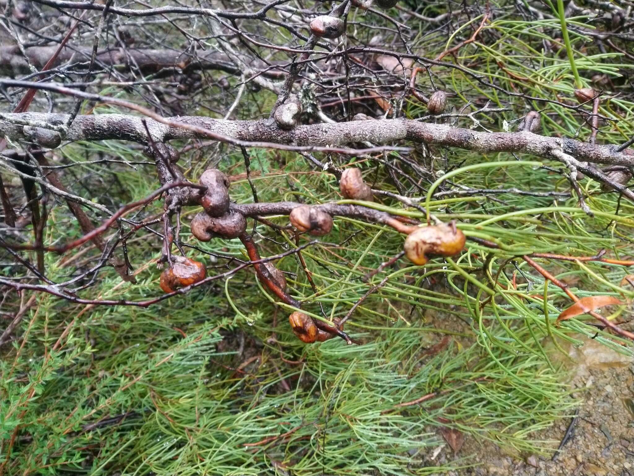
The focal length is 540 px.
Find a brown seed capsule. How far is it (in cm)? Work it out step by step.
Location: (433, 243)
Opposite edges: (404, 249), (464, 235)
Apparent span = √((464 − 404)² + (249 − 235)²) = 62 px
True span ≈ 2.6 cm
Distance from the camera = focal length × true span / apparent span = 540 × 2.6 / 62 = 22.6 cm
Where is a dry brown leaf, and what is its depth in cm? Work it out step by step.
Location: (588, 306)
Opposite edges: (557, 317), (615, 297)
Apparent span = √((615 − 557)² + (317 − 297)²) = 61 px
True span ≈ 3.1 cm
Distance from the camera = focal length × true span / apparent span = 540 × 3.1 / 61 = 27.4 cm
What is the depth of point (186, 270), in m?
0.284
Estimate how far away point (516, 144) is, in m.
0.350
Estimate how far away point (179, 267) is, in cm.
28.4
